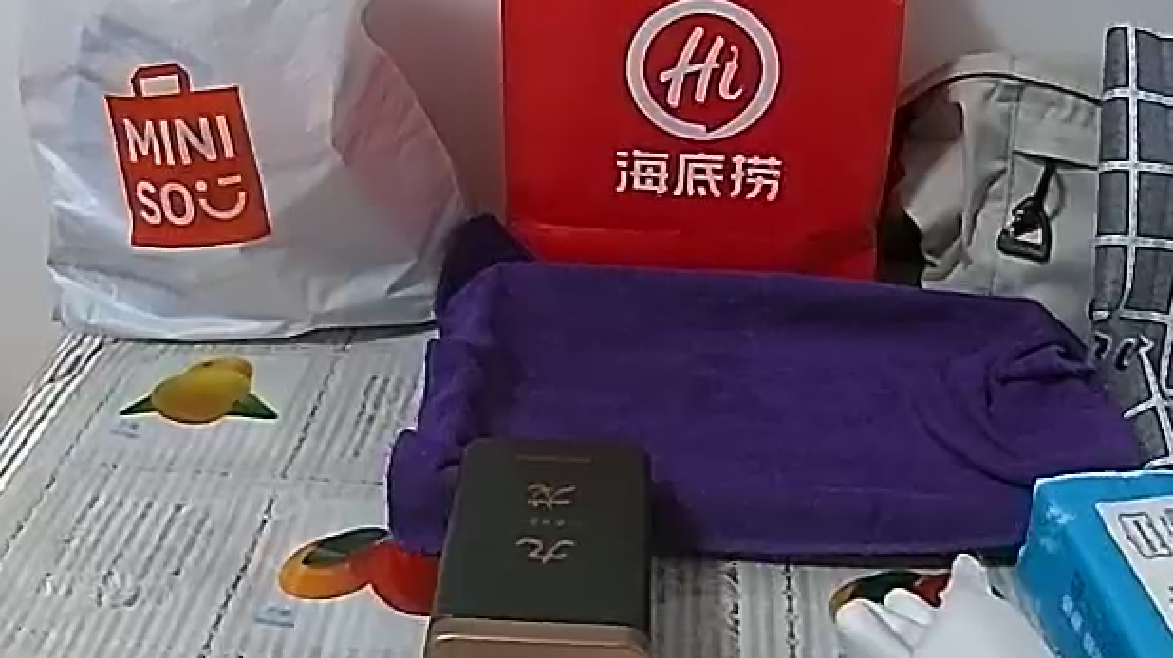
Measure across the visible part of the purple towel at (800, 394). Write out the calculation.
Physical size ≈ 36.2 cm
Opposite edges: (426, 385), (1109, 403)
Size in the image = √((1109 − 426)² + (403 − 385)²) = 683 px
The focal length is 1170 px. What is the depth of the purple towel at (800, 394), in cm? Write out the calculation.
Distance = focal length × physical size / size in the image = 1170 × 36.2 / 683 = 62.0 cm
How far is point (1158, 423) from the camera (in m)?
0.570
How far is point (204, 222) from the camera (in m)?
0.589
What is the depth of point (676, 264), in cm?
70.0
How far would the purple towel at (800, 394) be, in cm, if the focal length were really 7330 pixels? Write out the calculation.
Distance = focal length × physical size / size in the image = 7330 × 36.2 / 683 = 388.5 cm
